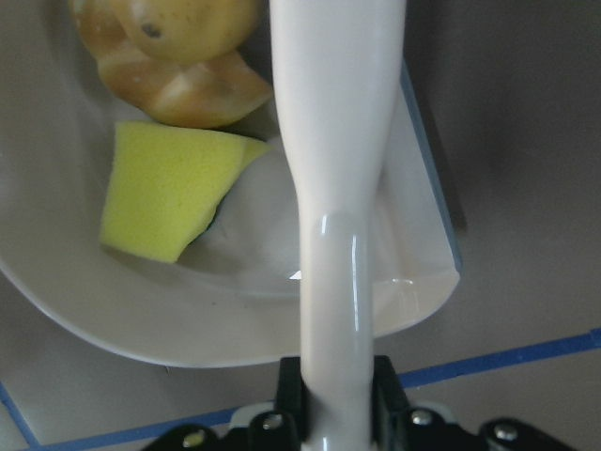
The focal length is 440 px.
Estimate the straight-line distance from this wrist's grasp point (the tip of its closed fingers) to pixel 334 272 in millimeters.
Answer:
55

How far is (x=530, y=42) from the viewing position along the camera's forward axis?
0.181 m

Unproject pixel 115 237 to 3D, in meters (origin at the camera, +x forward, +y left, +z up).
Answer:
(0.186, 0.080, -0.004)

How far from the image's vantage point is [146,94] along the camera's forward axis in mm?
173

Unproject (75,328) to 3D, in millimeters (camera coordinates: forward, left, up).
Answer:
(163, 85, -38)

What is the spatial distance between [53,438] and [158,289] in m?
0.200

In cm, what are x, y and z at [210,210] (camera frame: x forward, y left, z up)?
(18.5, 3.9, 0.7)

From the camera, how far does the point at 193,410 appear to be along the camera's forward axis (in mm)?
277

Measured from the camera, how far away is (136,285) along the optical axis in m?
0.192

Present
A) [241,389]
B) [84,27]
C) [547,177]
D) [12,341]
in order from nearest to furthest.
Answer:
[84,27]
[547,177]
[241,389]
[12,341]

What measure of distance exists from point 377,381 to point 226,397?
0.159 meters

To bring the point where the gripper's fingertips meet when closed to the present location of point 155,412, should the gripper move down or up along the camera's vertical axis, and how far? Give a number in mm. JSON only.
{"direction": "down", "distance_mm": 63}

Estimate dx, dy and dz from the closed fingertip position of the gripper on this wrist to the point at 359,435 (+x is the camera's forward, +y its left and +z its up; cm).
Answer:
(-2.5, -0.6, -0.7)

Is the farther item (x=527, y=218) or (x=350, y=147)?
(x=527, y=218)

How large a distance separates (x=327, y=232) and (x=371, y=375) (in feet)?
0.160

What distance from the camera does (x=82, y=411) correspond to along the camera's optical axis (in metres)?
0.295

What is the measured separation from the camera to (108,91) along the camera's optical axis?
194 millimetres

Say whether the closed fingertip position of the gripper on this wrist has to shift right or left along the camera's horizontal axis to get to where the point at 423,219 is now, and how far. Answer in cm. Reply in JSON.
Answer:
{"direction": "right", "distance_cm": 4.6}

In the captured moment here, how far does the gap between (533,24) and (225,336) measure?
18.5 centimetres

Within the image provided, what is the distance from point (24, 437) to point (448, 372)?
301 millimetres

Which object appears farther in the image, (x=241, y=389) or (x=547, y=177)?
(x=241, y=389)

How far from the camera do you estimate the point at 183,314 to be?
194mm

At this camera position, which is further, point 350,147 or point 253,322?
point 253,322

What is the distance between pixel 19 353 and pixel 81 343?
51 millimetres

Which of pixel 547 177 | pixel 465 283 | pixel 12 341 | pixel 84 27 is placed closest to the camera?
pixel 84 27

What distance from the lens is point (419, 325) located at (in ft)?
0.757

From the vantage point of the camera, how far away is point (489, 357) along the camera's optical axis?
0.229 metres
